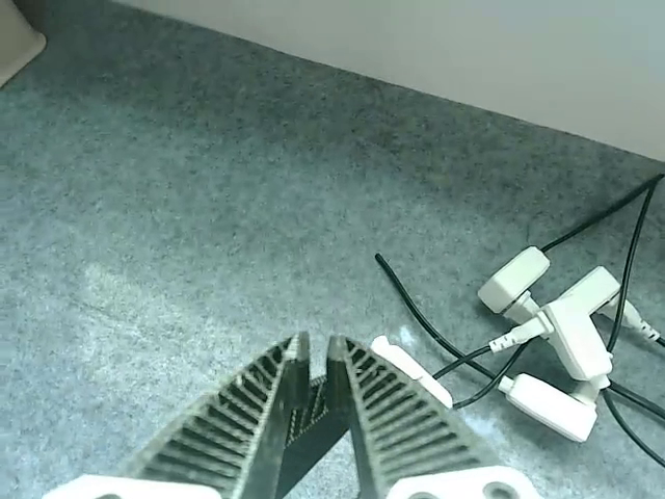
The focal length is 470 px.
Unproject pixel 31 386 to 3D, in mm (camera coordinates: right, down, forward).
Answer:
(-228, 99, 340)

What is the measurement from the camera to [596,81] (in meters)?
0.349

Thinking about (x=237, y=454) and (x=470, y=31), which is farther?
(x=470, y=31)

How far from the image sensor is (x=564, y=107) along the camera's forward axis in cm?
38.1

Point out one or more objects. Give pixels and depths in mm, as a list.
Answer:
- pale wall [468,53]: 373 mm
- white multi-socket adapter [576,331]: 279 mm

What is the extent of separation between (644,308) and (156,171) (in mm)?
398

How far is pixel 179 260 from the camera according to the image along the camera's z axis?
372 millimetres

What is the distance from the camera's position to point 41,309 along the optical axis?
364mm

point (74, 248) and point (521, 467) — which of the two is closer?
point (521, 467)

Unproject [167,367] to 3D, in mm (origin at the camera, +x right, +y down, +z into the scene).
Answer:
(-128, 84, 339)

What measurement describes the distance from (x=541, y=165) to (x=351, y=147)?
0.513ft

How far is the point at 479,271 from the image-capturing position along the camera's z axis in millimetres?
352

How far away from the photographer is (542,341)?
0.330m

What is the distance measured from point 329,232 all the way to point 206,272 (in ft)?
0.333

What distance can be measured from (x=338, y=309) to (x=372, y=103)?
19.0 cm

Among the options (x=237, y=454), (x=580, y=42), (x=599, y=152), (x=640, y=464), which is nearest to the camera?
(x=237, y=454)

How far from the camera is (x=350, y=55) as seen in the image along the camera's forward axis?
1.396ft

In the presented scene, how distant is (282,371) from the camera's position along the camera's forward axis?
0.345ft
